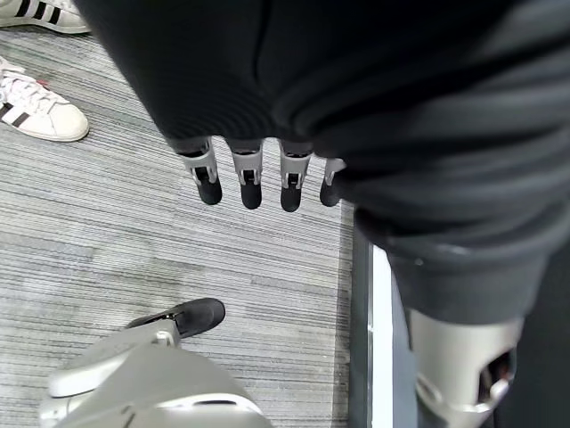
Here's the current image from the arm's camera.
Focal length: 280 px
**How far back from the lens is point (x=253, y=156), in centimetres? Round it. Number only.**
15

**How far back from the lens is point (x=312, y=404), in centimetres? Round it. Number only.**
64

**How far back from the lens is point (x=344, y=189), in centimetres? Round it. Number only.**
8

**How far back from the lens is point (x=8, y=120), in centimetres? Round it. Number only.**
51

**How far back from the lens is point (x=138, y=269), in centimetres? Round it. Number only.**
56

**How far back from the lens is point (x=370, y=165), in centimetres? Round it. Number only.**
6

